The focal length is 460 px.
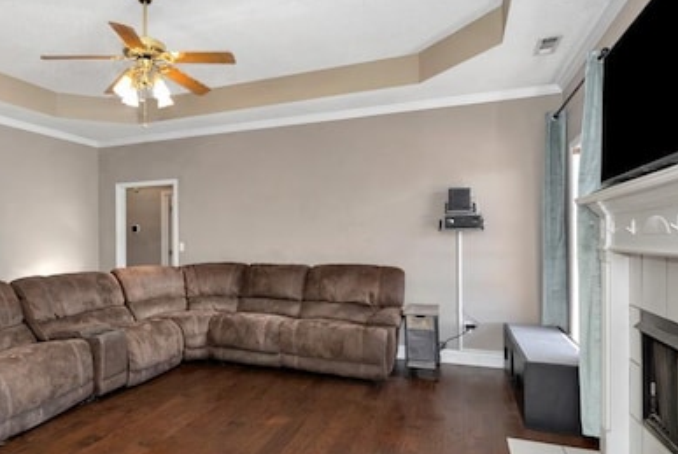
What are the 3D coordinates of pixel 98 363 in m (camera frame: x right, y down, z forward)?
(-1.88, 1.07, 3.27)

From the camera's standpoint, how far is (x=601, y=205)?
2.81 meters

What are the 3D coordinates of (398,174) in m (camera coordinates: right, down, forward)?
(0.57, -0.55, 5.03)

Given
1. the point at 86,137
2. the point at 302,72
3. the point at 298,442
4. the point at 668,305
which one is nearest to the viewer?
the point at 668,305

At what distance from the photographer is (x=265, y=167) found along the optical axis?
5.42m

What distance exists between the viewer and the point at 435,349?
4.40 meters

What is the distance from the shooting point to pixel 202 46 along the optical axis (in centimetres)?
378

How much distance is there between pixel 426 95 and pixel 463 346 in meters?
2.52

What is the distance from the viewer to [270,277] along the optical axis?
5.03m

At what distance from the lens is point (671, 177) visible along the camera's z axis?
71.8 inches

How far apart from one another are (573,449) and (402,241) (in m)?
2.48

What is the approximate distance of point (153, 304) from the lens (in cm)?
473

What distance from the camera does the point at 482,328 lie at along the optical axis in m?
4.80

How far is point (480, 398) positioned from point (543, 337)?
2.34 ft

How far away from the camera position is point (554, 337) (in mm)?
3993

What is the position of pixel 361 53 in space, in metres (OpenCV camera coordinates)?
(0.16, -1.57, 4.29)

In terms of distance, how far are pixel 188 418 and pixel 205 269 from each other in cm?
233

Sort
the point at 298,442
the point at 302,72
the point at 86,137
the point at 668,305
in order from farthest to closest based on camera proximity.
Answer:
the point at 86,137 > the point at 302,72 > the point at 298,442 > the point at 668,305

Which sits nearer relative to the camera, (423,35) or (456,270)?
(423,35)

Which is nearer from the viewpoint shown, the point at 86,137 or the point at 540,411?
the point at 540,411

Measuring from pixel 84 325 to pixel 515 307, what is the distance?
4061 millimetres

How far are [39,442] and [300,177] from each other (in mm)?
3629

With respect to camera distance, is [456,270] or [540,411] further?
[456,270]
